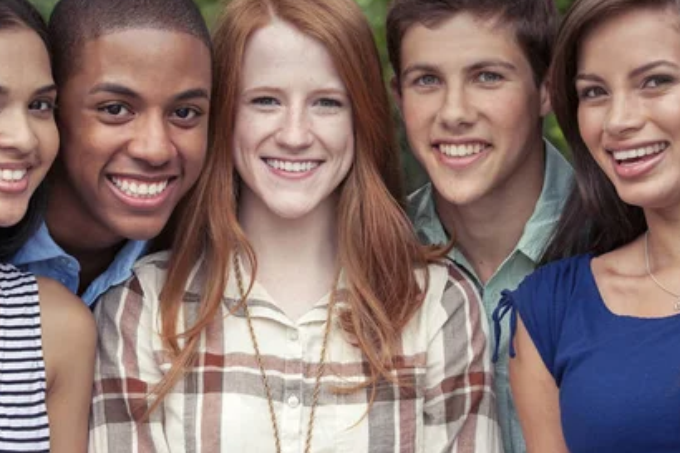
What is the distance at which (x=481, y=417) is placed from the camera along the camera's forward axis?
3323 millimetres

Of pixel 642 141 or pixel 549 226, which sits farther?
pixel 549 226

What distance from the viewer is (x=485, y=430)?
3316 mm

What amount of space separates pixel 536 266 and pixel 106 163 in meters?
1.25

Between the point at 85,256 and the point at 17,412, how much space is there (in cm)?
72

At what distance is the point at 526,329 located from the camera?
3.18 meters

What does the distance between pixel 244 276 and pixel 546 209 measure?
921 mm

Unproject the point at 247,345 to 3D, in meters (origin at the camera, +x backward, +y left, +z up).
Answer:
(-3.29, 0.24, -0.32)

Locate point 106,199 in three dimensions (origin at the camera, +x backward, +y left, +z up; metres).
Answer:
(-3.36, 0.63, 0.07)

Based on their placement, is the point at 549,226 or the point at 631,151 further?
the point at 549,226

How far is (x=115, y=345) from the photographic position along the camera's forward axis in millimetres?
3288

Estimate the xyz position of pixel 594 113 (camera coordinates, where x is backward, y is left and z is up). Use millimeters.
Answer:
(-3108, -629, 279)

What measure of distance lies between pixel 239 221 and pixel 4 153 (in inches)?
29.8

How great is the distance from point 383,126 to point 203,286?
66 centimetres

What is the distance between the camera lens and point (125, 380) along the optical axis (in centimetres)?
324

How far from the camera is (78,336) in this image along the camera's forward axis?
3.20 metres

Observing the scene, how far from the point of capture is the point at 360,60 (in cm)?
335

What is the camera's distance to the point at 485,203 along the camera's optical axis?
12.2ft

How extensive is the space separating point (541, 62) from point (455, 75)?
30cm

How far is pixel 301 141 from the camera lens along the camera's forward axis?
326cm
